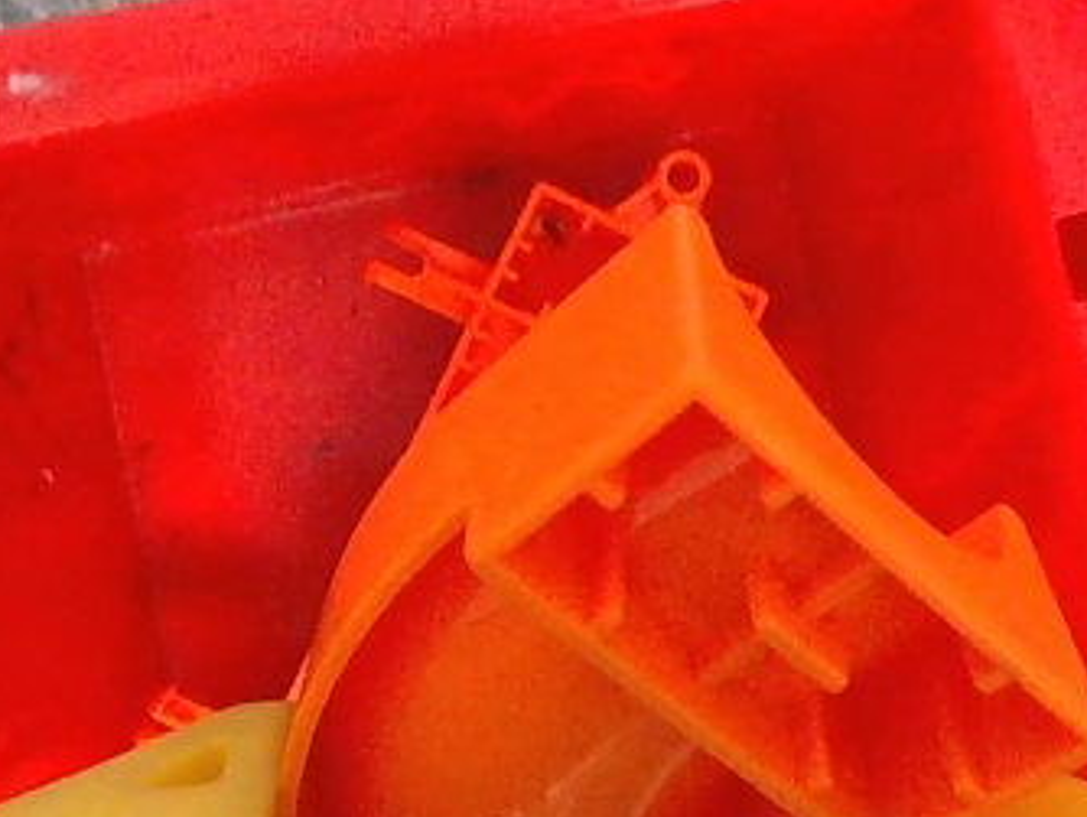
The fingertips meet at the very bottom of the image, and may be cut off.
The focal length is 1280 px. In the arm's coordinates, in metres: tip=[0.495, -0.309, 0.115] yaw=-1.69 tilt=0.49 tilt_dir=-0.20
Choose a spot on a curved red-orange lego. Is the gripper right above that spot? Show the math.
Curved red-orange lego: at (727, 571)
Where the gripper would land: (564, 791)
Error right in the picture ~ 0.009 m
Error up in the picture ~ 0.020 m
Picture right, in the arm's axes = (cos(yaw), sin(yaw)) = (cos(-1.69), sin(-1.69)) = (-0.119, -0.993)
Picture up, in the arm's axes = (-sin(yaw), cos(yaw)) = (0.993, -0.119)
Move = error right * picture right + error up * picture up = 0.009 * (-0.119, -0.993) + 0.020 * (0.993, -0.119) = (0.019, -0.011) m
Target = tip + move = (0.495, -0.309) + (0.019, -0.011) = (0.514, -0.320) m
Distance to move = sqrt(0.019**2 + (-0.011)**2) = 0.022 m
Lined up (within 0.02 m)? 0.022 >= 0.02, so no
